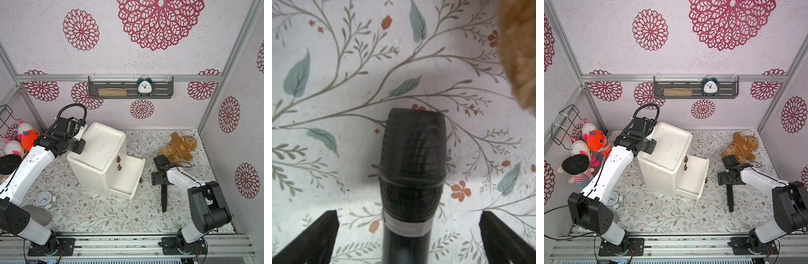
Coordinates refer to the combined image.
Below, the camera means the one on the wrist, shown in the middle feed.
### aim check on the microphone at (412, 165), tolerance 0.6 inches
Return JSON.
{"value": false}

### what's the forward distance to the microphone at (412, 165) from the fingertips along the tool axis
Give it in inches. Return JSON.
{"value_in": 0.2}

